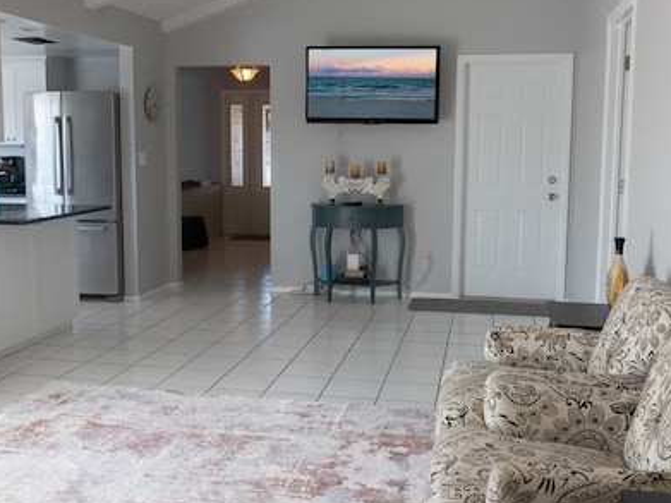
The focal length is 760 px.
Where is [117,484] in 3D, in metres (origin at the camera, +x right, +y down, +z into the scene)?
(-0.84, 0.89, 2.94)

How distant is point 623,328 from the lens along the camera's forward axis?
8.59ft

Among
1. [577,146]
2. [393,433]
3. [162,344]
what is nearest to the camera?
[393,433]

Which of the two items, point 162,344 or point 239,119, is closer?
point 162,344

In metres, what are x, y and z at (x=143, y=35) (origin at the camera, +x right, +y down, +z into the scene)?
(-1.64, -1.84, 6.38)

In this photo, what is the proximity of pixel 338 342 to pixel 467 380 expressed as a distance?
2.45 m

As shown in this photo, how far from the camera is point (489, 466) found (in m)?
2.02

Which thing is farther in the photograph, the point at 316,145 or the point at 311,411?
the point at 316,145

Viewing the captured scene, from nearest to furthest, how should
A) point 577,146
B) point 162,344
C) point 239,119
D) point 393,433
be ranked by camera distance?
1. point 393,433
2. point 162,344
3. point 577,146
4. point 239,119

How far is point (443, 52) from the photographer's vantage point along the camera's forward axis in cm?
632

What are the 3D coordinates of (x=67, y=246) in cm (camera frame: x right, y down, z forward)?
(-190, -4, 538)

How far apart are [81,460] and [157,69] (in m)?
4.32

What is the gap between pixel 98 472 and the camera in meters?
3.05

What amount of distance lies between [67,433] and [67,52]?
4376 millimetres

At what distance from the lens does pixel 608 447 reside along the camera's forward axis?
224 centimetres

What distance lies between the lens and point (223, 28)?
6664 millimetres

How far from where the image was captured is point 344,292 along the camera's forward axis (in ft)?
22.5

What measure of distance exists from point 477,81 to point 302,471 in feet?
13.8

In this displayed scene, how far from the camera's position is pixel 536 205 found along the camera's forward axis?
6413 mm

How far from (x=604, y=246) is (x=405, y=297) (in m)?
2.40

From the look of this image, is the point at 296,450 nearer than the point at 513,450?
No

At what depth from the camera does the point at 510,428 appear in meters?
2.28

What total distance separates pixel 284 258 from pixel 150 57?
2.12 meters
